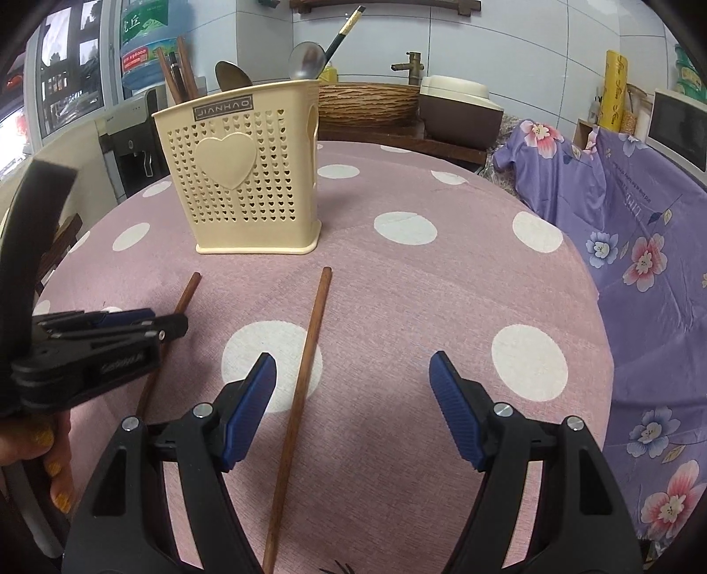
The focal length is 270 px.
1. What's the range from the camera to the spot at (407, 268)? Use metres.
About 0.239 m.
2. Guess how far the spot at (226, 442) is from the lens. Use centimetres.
About 6.3 cm.
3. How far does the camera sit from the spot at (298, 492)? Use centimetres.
About 10.9 cm.
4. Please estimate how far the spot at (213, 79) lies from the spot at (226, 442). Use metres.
About 1.111 m.
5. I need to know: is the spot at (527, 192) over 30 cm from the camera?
Yes.
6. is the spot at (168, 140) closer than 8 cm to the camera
No.
